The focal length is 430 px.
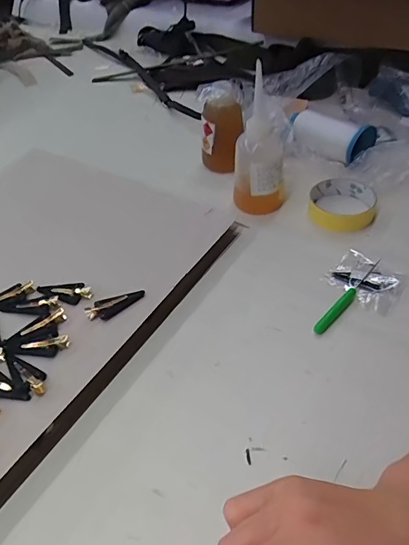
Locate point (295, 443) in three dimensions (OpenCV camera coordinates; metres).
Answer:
(0.073, 0.138, 0.350)

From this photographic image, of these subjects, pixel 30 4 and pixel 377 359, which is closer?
pixel 377 359

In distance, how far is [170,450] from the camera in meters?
0.350

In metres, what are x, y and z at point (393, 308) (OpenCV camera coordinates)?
(0.194, 0.037, 0.444)

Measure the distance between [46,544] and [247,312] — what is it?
0.864ft

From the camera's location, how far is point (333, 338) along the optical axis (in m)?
0.422

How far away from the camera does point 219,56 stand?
2.865 ft

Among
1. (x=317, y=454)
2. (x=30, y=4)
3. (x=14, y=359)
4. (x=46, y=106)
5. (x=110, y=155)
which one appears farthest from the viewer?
(x=30, y=4)

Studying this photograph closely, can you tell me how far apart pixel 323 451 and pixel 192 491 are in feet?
0.350

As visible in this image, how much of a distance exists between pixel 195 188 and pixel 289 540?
50.0cm

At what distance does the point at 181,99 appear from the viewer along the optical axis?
2.643 ft

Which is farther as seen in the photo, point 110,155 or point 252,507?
point 110,155

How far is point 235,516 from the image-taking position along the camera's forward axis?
24.3cm

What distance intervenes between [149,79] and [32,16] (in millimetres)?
545

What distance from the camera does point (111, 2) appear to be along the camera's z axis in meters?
0.972

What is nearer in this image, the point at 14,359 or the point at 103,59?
the point at 14,359

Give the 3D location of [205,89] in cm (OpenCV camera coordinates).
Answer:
(0.2, -24.1, 57.0)

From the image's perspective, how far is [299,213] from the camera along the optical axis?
54.8 centimetres

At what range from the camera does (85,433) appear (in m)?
0.367

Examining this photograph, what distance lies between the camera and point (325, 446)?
0.346 metres

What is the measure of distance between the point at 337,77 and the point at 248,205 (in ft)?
1.105

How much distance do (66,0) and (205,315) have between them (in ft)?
3.255

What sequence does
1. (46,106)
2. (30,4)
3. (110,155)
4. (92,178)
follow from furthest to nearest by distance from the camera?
(30,4) → (46,106) → (110,155) → (92,178)
